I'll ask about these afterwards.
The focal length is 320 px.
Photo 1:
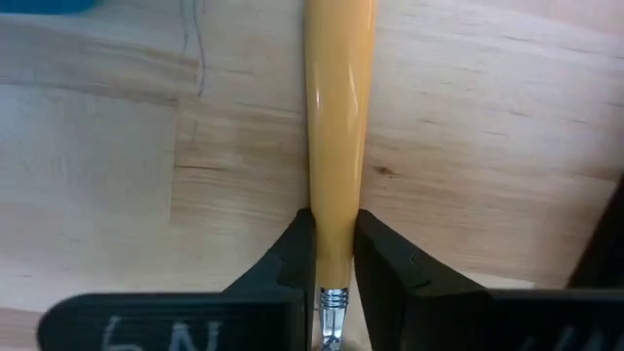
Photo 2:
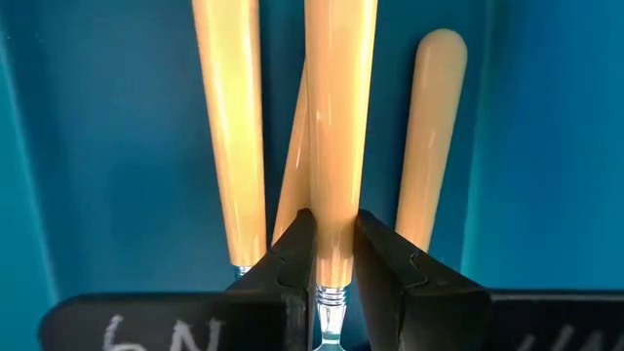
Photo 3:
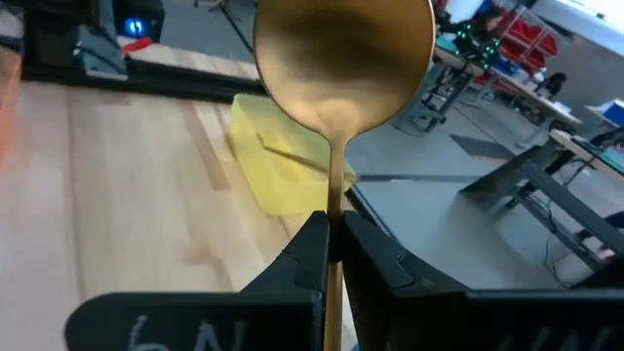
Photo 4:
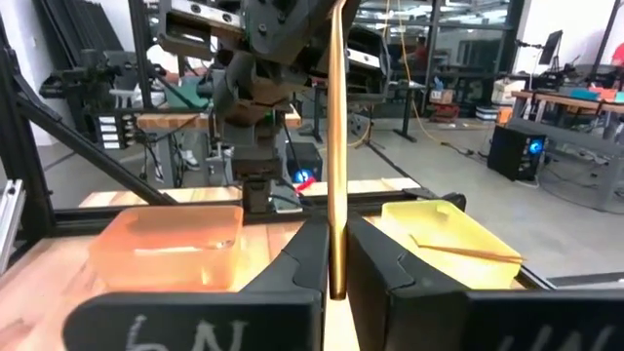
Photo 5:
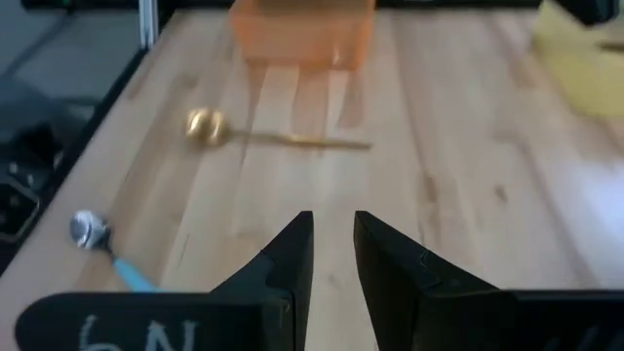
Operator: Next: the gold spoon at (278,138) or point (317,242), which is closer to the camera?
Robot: point (317,242)
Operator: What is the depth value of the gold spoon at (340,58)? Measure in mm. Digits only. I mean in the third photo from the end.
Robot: 103
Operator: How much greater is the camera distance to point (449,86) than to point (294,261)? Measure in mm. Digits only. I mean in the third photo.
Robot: 3361
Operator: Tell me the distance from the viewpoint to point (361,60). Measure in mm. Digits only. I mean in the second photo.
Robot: 83
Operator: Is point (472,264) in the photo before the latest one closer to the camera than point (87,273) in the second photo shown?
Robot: no
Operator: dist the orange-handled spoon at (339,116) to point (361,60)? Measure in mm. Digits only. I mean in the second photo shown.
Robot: 15
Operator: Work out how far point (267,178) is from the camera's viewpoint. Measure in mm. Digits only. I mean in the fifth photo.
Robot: 325
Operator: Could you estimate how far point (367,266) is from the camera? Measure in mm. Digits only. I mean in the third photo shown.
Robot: 76
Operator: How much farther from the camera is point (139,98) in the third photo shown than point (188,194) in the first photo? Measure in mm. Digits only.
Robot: 374
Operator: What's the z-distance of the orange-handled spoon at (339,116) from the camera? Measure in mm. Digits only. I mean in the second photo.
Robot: 87
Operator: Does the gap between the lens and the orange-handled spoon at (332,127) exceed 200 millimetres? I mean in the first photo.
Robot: no
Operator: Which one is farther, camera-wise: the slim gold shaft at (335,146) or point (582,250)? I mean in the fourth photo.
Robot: point (582,250)
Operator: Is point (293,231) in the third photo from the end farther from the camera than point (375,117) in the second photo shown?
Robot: yes
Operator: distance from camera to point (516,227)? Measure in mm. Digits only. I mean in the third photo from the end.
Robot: 2748
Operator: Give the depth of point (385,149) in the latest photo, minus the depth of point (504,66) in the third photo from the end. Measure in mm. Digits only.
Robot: -4345
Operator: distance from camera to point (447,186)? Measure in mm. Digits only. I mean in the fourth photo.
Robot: 3019
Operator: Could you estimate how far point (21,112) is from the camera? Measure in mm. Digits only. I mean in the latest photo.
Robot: 402
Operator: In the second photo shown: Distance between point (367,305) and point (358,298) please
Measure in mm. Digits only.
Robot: 47
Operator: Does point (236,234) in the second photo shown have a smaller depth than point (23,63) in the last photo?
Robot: yes
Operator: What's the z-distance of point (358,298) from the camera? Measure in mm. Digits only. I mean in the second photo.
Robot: 133
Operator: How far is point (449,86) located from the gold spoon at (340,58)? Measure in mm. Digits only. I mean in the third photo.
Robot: 3763
